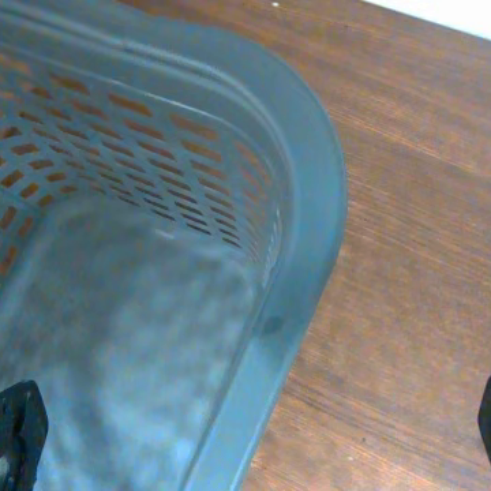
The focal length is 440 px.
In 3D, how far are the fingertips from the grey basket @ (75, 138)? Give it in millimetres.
263 millimetres
